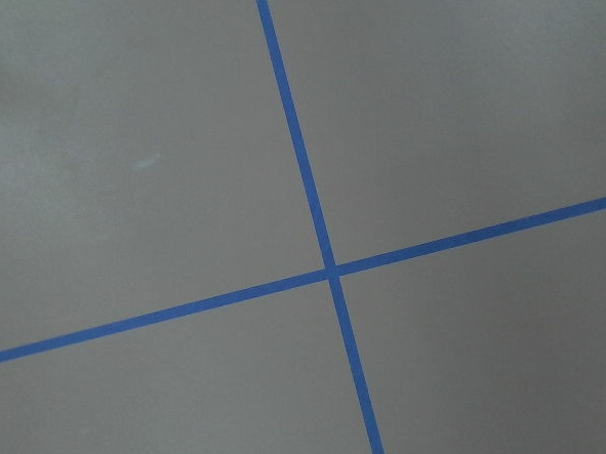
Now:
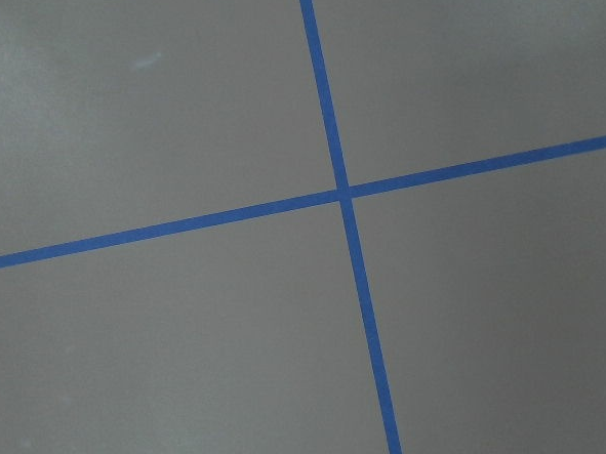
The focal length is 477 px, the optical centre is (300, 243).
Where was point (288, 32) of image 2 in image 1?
[273, 129]
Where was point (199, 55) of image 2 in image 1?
[194, 154]
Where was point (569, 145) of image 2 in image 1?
[538, 216]
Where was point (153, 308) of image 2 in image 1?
[160, 388]
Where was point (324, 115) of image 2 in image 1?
[309, 201]
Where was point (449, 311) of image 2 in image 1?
[438, 378]
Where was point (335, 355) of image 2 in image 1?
[333, 425]
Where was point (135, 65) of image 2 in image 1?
[137, 165]
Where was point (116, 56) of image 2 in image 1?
[119, 159]
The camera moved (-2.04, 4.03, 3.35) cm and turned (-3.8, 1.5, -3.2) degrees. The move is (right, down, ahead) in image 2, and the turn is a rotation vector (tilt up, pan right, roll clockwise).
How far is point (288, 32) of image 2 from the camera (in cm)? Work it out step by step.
In image 1: (273, 129)
Lens distortion: small
With the camera's turn undone = (273, 129) rotated by (3.8, -1.5, 3.2) degrees = (267, 93)
Disparity in y = 93 - 32 = 61 px
Pixels from centre = 93 - 243 = -150 px
Depth = (focal length * move down - pixels from centre * move ahead) / disparity = (477 * 4.03 - (-150) * 3.35) / 61 = (1922.31 - (-502.5)) / 61 = 2424.81 / 61 = 39.8 cm
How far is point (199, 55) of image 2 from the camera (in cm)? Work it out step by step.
In image 1: (194, 154)
Lens distortion: small
With the camera's turn undone = (194, 154) rotated by (3.8, -1.5, 3.2) degrees = (185, 114)
Disparity in y = 114 - 55 = 59 px
Pixels from centre = 114 - 243 = -129 px
Depth = (focal length * move down - pixels from centre * move ahead) / disparity = (477 * 4.03 - (-129) * 3.35) / 59 = (1922.31 - (-432.15)) / 59 = 2354.46 / 59 = 39.9 cm
